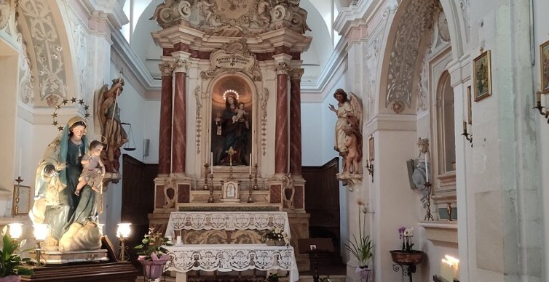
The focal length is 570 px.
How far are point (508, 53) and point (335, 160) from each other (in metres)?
8.87

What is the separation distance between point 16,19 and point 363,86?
581cm

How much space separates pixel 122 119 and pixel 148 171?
2164 mm

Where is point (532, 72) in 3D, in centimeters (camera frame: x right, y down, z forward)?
(211, -56, 465)

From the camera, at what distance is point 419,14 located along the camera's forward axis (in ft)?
27.7

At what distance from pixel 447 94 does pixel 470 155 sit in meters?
3.20

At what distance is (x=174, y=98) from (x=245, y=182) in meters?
2.21

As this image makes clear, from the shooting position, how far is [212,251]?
791cm

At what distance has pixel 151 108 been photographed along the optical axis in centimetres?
1570

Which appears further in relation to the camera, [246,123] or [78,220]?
[246,123]

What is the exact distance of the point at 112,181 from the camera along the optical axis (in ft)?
33.2

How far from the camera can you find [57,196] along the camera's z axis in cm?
597

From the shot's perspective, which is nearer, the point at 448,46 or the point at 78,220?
the point at 78,220

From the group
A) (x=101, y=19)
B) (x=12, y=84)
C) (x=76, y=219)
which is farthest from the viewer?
(x=101, y=19)

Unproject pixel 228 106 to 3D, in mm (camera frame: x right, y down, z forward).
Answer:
(-967, -722, 11841)

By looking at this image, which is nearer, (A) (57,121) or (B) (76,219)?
(B) (76,219)

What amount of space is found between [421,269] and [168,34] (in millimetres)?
6591

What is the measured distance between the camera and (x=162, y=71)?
1162 cm

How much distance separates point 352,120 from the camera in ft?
33.5

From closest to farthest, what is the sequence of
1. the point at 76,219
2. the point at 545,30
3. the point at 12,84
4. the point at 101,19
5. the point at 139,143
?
the point at 545,30 < the point at 76,219 < the point at 12,84 < the point at 101,19 < the point at 139,143

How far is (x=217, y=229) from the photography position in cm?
1037

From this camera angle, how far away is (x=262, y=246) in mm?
8096

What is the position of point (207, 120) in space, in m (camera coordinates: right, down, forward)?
(-1.40, -0.43, 11.72)
